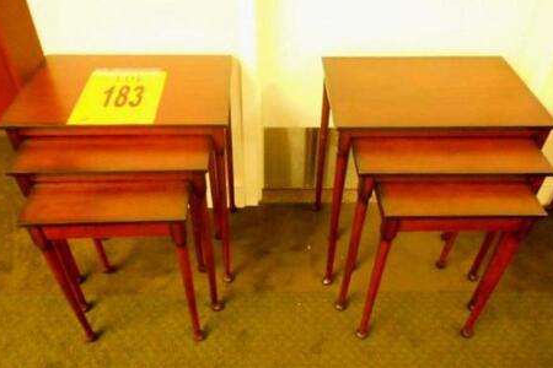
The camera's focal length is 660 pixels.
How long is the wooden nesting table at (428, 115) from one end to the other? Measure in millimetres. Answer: Around 529 millimetres long.
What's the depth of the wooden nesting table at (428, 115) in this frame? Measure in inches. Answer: Looks like 61 inches.
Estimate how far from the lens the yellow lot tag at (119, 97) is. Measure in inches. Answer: It's about 63 inches away.
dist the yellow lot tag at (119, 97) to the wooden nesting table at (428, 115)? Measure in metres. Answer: ~0.74 metres
